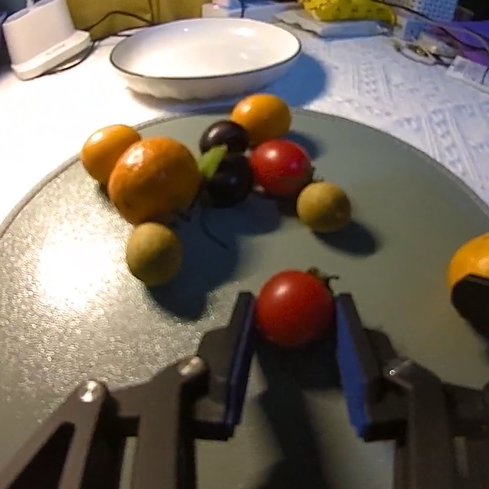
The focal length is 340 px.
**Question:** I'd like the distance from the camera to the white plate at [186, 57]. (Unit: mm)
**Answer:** Looks like 298 millimetres.

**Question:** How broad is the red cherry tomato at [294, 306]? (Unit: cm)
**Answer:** roughly 2.7 centimetres

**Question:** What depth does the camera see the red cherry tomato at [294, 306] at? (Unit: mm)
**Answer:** The camera is 109 millimetres from the red cherry tomato at [294, 306].

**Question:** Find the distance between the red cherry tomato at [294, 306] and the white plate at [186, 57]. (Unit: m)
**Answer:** They're about 0.291 metres apart.

